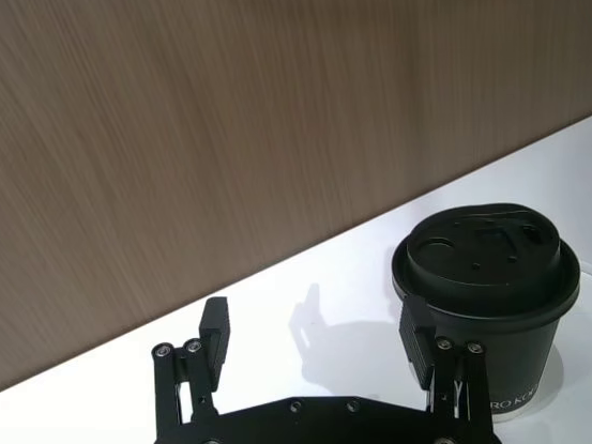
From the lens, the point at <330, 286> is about 38.6 centimetres away.
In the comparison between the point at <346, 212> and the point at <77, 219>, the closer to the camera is the point at <77, 219>.
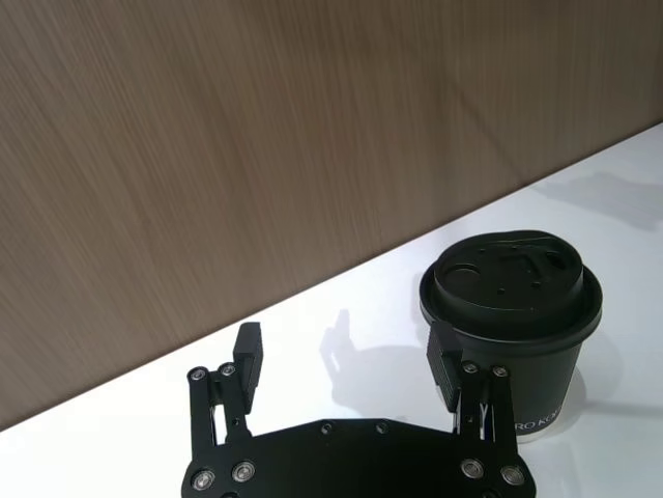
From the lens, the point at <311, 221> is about 38.4 centimetres away.
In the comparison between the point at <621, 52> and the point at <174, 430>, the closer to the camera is the point at <174, 430>.
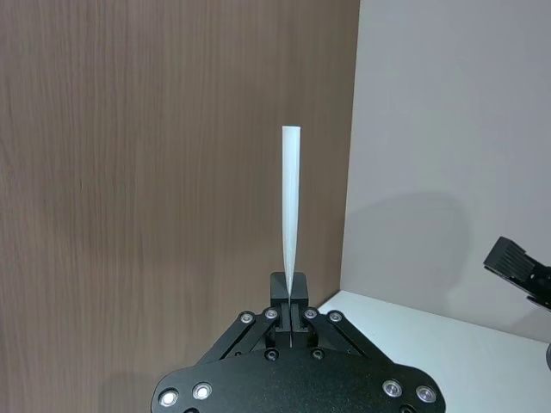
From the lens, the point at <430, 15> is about 60.8 centimetres away.
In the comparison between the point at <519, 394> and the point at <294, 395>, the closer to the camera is the point at <294, 395>.
